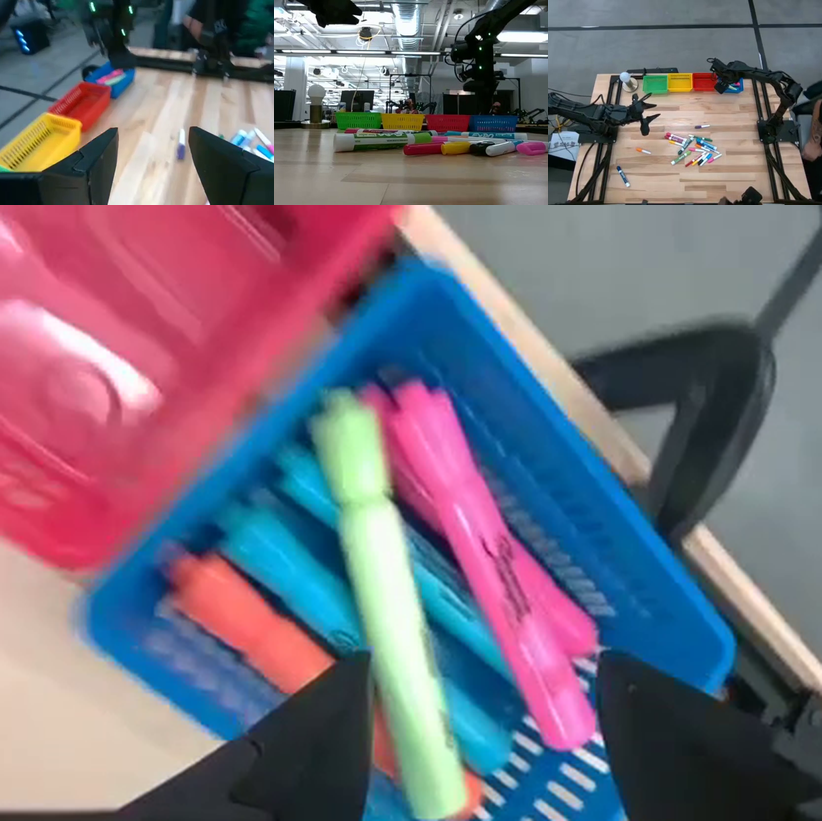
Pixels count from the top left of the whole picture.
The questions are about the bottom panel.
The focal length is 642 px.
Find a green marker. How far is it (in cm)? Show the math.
Position in the image: (381, 617)
Edges: (358, 614), (418, 599)
Span in pixels = sqrt((418 - 358)**2 + (614 - 599)**2) = 62 px
Real span ~ 1.7 cm
Distance = focal length * real span / span in pixels = 642 * 1.7 / 62 = 17.6 cm
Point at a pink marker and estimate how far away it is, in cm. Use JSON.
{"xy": [479, 580], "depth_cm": 18.6}
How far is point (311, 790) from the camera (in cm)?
6.8
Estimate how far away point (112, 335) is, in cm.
17.2
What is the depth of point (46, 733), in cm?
17.5
